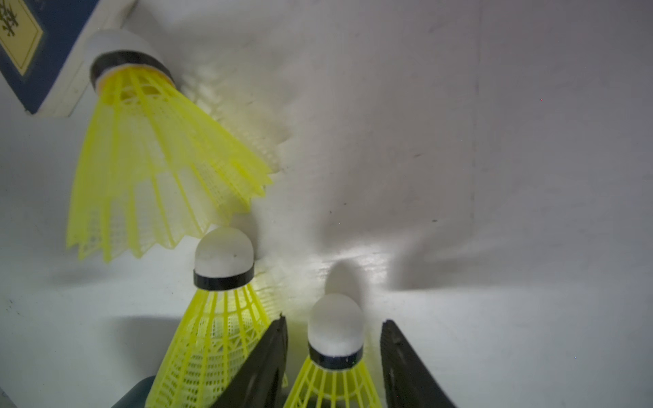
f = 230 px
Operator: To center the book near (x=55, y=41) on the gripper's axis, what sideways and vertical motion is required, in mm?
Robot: Left by 123 millimetres; up by 102 millimetres
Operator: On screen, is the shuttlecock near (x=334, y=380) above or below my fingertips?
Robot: Below
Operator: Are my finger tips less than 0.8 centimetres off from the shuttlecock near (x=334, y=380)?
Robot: No
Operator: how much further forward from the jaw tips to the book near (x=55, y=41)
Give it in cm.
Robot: 5.8 centimetres
